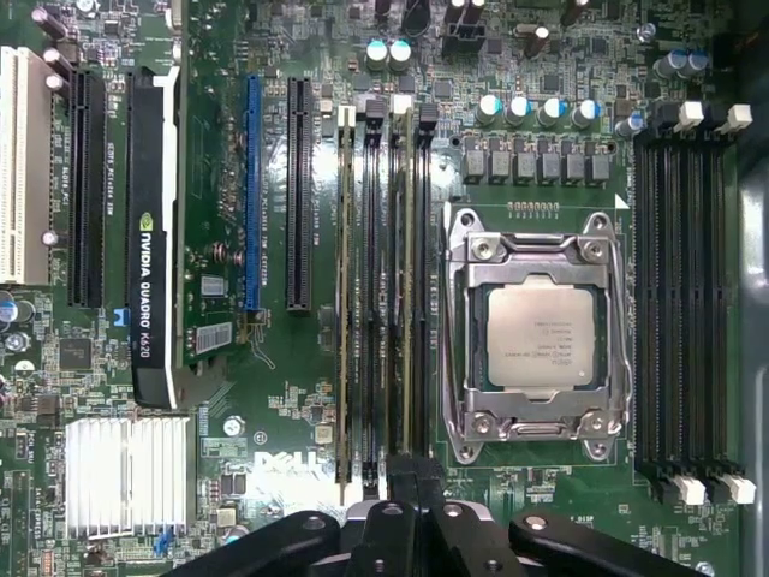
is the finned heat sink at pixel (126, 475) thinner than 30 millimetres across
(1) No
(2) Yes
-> (1) No
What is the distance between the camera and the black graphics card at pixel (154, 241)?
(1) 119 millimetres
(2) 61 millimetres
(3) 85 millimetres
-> (1) 119 millimetres
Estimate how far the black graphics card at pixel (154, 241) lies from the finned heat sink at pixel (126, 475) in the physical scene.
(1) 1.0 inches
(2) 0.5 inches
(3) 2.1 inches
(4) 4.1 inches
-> (4) 4.1 inches
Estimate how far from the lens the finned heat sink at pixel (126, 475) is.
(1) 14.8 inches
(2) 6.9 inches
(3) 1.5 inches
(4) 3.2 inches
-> (2) 6.9 inches
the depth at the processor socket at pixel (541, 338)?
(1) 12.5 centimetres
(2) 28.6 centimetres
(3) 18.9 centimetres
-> (3) 18.9 centimetres
